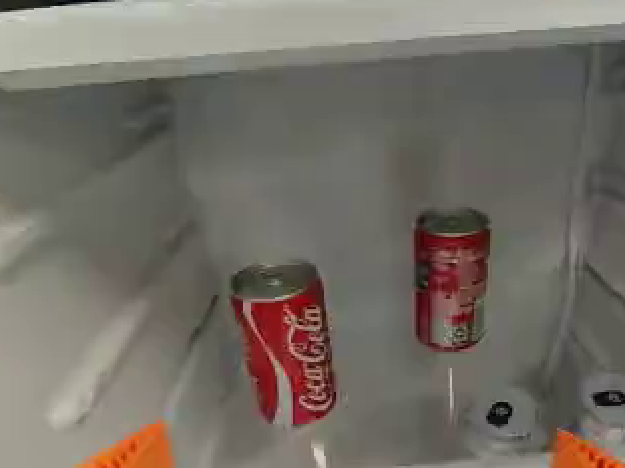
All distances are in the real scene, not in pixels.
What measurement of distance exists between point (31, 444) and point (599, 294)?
1.509 ft

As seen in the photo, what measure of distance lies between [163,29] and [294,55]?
0.04 m

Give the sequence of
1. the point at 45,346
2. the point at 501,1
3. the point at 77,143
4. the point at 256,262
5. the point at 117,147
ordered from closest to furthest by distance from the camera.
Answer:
the point at 501,1 < the point at 45,346 < the point at 77,143 < the point at 117,147 < the point at 256,262

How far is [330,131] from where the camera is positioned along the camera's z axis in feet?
1.51

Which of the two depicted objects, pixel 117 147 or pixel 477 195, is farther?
pixel 477 195

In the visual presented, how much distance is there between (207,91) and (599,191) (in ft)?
1.20

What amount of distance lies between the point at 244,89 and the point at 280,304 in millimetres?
233

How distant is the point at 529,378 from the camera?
0.52 meters

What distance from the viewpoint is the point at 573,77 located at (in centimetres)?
43.1

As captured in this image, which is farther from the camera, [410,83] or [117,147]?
[410,83]

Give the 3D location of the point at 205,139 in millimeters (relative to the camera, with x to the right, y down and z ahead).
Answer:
(-92, -80, 467)

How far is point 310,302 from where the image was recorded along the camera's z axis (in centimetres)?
29.7

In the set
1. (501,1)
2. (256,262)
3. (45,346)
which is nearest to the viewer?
(501,1)

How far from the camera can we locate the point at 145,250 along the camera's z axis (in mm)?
366

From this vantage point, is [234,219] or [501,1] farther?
[234,219]

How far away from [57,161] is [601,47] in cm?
42.1

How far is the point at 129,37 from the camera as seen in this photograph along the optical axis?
17.2cm

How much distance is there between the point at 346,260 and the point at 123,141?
229 millimetres

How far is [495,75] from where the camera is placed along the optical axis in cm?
43.5

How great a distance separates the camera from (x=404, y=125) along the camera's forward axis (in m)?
0.45

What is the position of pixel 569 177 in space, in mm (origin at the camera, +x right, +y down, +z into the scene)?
(250, -54, 458)

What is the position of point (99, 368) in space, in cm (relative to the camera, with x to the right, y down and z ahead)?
(-12.1, 7.8, 28.0)

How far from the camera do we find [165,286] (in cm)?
38.8
